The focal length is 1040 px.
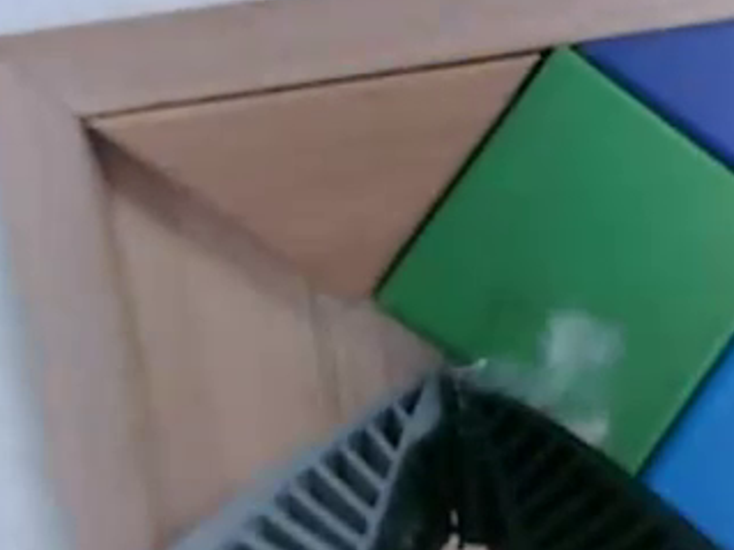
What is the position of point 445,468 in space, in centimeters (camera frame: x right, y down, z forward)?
(0.8, 2.1, 11.3)

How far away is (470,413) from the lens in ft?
0.356

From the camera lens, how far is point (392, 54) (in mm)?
104

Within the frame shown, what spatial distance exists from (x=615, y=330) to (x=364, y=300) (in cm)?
2.6

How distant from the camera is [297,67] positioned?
0.104 m

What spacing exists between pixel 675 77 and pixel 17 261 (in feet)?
0.223

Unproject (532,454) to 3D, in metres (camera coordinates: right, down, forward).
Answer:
(0.017, 0.019, 0.110)

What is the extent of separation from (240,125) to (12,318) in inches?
1.22

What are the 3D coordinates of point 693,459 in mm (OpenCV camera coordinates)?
(34, 19, 106)

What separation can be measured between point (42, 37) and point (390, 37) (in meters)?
0.034

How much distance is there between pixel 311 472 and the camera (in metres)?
0.106

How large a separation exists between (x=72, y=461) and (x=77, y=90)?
37 mm

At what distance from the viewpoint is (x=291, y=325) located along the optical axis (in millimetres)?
110

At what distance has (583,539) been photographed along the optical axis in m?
0.096

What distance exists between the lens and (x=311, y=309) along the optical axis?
11.0 cm

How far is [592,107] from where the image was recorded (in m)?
0.102

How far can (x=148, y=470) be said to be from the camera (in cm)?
11.3

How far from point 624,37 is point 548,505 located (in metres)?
0.047
